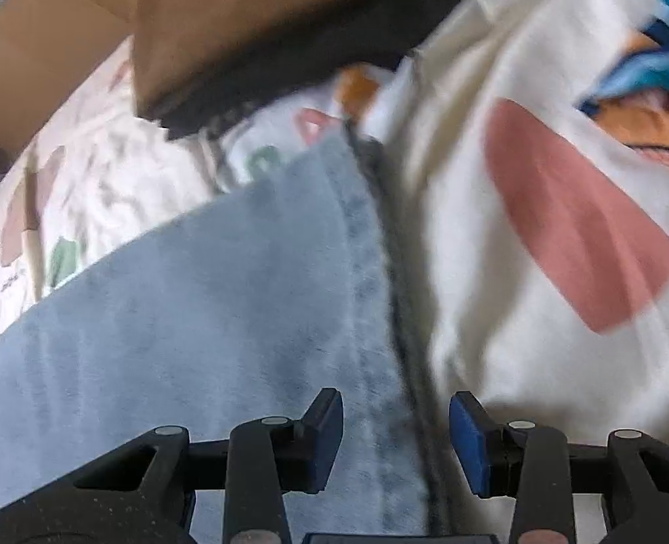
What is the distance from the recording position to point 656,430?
0.12 m

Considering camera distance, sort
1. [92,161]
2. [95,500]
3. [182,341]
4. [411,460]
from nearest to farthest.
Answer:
[95,500] < [411,460] < [182,341] < [92,161]

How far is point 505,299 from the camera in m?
0.17

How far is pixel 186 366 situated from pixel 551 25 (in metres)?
0.25

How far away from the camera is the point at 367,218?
208 millimetres

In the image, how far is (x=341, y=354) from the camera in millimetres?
198

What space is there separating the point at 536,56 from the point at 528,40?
1.1cm

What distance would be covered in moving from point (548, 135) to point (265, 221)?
14.2cm

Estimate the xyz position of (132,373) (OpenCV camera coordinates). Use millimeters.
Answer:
(-126, 61, 280)

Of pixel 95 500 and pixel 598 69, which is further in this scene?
pixel 598 69

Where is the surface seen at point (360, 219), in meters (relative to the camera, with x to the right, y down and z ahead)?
(0.011, -0.023, 0.210)

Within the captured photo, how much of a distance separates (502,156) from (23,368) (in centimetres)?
43.2

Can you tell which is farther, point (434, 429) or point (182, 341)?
point (182, 341)

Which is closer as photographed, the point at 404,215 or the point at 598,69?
the point at 598,69

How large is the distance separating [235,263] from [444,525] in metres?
0.16

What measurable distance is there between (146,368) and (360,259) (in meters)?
0.15

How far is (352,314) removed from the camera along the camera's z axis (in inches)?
7.90

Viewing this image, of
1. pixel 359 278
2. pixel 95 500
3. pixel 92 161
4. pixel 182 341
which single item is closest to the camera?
pixel 95 500

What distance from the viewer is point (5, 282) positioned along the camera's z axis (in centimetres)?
53.6

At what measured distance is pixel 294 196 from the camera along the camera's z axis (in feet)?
0.80

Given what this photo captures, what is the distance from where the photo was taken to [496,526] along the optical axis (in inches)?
5.72

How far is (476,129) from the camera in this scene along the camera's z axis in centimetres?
19.9

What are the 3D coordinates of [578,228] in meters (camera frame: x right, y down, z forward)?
(0.088, -0.016, 0.161)
